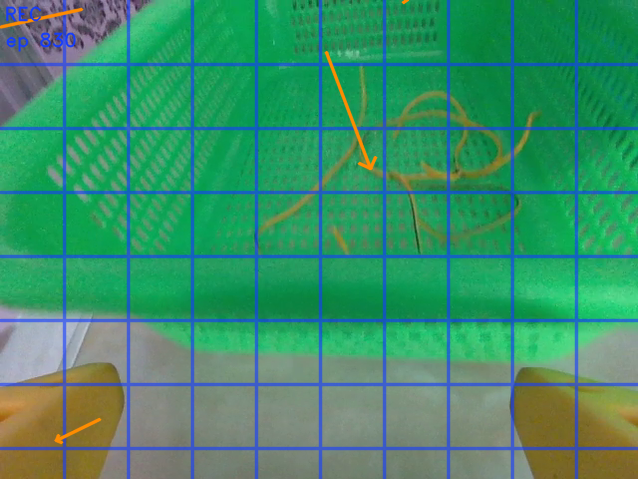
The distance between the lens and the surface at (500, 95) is 27.7cm.
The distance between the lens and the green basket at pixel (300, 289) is 8.3cm.
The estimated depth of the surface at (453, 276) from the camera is 7.7cm.
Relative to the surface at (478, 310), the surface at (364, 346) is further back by 7.2cm.
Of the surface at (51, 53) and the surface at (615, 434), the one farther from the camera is the surface at (51, 53).
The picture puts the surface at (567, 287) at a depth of 7.2cm.
